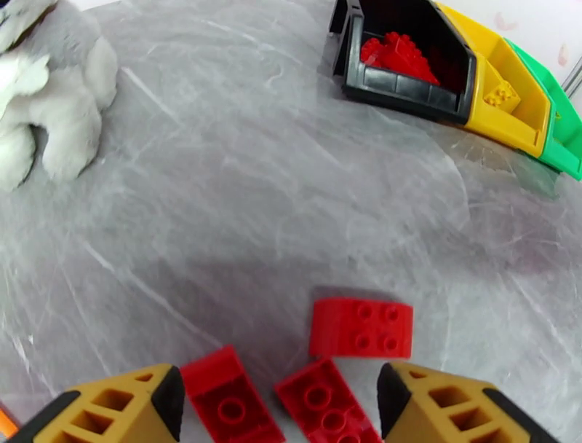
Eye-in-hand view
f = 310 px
Does sliding the red lego seen at x=222, y=396 across to the yellow bin seen at x=510, y=106 bring it closer to the camera or take it farther from the camera? -> farther
Determine whether the gripper lies to the right or left of the yellow bin seen at x=510, y=106 in image coordinates. -> left
In the photo, is the black bin seen at x=360, y=20 further right or further left than the red lego seen at x=222, y=396? -> right
In the camera frame, which vertical direction should the end effector take to reach the yellow bin seen at x=510, y=106: down or up? -> up
Determine whether the black bin seen at x=360, y=20 is down or up from the red lego seen at x=222, y=396 in the image. -> up
would the gripper's fingertips end up beyond the black bin seen at x=360, y=20 after going 11 centimetres forward? -> no
